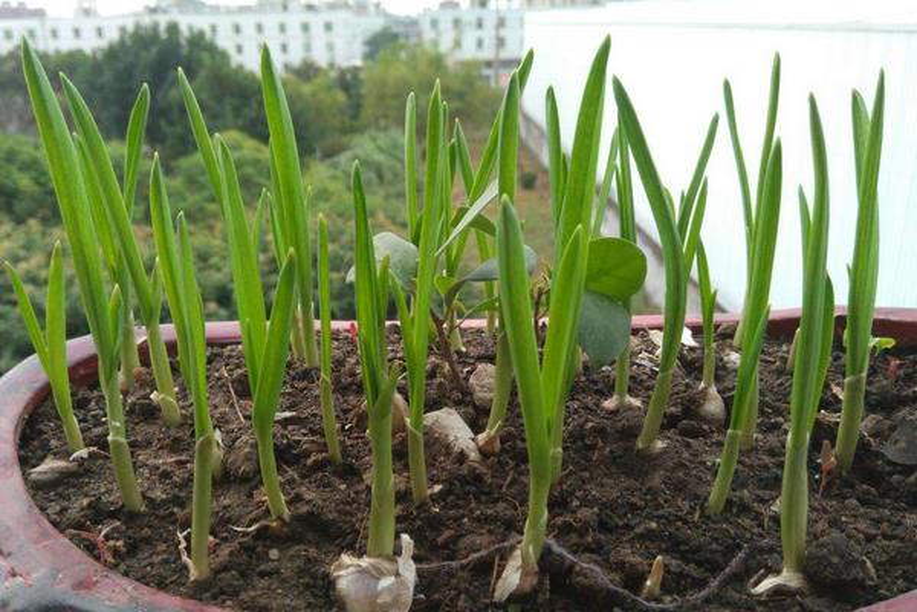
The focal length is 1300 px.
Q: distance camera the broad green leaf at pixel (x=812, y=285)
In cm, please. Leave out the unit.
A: 47.7
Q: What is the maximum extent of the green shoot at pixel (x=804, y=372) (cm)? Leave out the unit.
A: 18.9
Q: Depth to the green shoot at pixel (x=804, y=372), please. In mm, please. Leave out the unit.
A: 497
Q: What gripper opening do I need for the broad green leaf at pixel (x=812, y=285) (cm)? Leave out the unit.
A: 0.9
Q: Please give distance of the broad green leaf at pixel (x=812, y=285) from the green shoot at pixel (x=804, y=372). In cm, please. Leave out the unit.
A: 3.9
